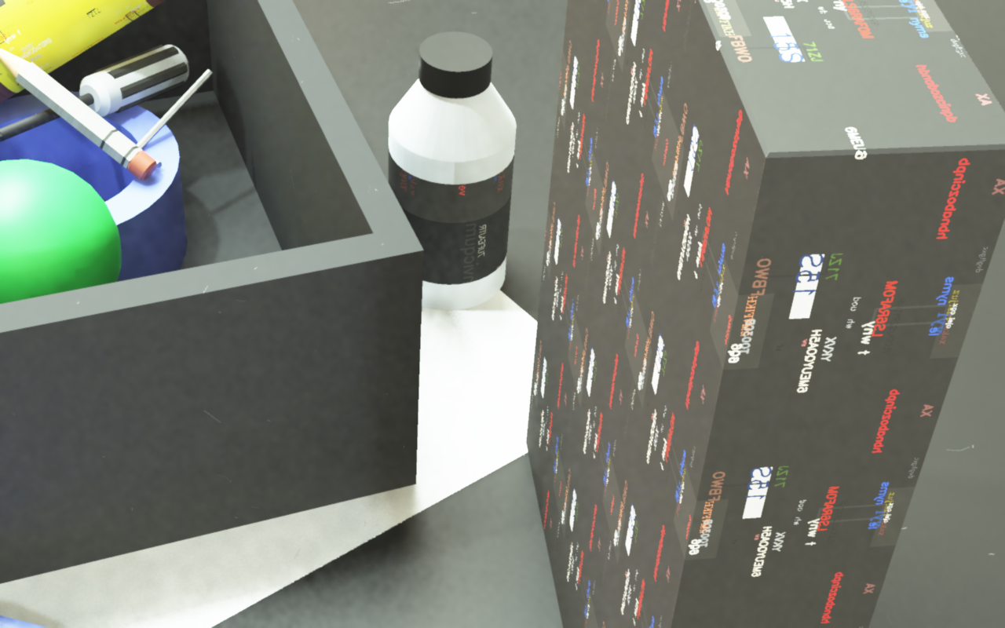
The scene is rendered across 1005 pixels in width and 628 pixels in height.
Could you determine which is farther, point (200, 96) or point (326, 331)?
point (200, 96)

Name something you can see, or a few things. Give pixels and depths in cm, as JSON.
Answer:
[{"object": "screwdriver", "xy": [120, 85], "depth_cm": 72.0}, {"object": "bottle", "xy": [454, 169], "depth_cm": 67.1}]

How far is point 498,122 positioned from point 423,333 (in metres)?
0.10

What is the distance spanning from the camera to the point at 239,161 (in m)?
0.79

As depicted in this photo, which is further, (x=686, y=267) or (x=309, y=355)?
(x=309, y=355)

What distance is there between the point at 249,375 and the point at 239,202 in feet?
0.69

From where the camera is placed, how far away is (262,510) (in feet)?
2.04

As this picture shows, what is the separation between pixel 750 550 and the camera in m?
0.41

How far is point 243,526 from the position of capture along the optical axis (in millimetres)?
623

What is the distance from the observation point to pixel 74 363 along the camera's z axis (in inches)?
21.30

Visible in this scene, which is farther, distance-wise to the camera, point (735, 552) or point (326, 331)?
point (326, 331)

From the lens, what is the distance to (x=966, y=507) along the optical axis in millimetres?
652

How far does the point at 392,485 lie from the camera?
2.098 ft

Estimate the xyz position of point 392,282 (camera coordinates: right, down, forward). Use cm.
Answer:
(-3.8, -1.1, 56.9)

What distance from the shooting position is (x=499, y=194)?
692 millimetres

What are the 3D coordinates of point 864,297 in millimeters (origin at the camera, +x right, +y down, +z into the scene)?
(79, -4, 355)

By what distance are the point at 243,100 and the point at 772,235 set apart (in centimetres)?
46.4

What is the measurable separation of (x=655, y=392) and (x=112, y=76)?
0.38m
